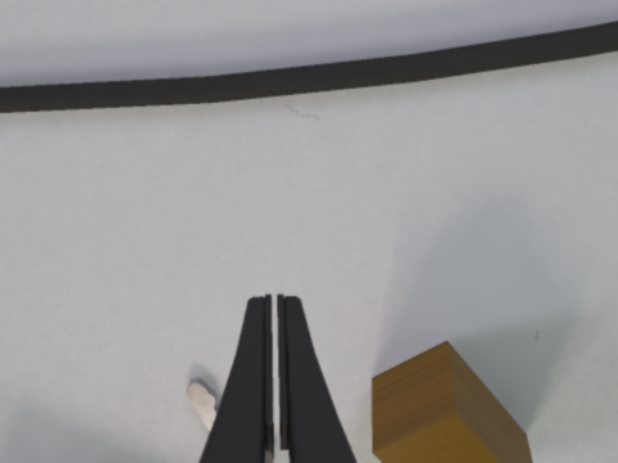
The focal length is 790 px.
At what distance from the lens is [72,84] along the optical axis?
191 millimetres

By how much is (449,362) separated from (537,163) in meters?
0.061

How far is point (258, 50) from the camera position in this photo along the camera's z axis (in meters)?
0.188

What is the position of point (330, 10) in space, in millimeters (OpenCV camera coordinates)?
(5, -51, 182)

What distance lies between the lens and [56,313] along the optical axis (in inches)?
9.25

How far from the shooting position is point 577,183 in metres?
0.201

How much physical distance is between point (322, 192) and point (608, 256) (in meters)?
0.077

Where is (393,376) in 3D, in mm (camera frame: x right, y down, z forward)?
(25, 43, 234)

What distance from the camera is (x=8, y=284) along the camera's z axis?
0.230 metres

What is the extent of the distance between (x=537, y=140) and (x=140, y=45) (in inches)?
3.90

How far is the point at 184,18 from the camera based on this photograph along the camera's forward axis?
18.5 cm

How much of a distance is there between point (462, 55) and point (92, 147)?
9.6 cm

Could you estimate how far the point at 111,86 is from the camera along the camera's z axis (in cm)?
18.9

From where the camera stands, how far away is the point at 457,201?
20.6cm
